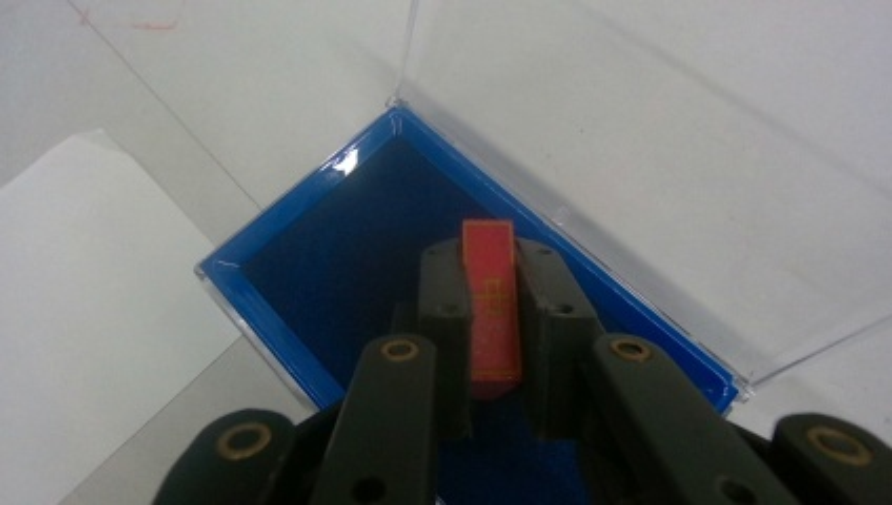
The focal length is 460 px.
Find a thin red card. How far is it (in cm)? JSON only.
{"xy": [491, 306], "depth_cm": 9.2}
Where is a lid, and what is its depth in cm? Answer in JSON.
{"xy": [632, 158], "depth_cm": 16.4}
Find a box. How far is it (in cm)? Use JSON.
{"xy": [316, 253], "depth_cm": 13.7}
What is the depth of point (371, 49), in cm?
18.6
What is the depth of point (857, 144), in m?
0.164
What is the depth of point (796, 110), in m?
0.169
